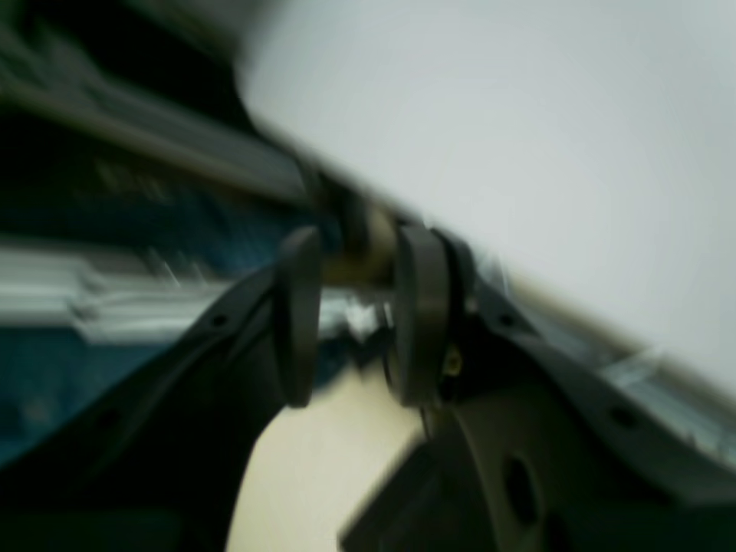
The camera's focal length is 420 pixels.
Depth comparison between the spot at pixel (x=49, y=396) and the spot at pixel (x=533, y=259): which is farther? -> the spot at pixel (x=49, y=396)
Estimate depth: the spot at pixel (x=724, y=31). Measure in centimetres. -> 17.4 cm
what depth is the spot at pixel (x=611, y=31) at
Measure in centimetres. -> 20.0 cm
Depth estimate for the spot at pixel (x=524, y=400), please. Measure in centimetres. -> 7.5 cm
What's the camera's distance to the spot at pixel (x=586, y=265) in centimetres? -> 19.3 cm
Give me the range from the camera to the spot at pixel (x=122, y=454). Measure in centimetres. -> 5.4 cm
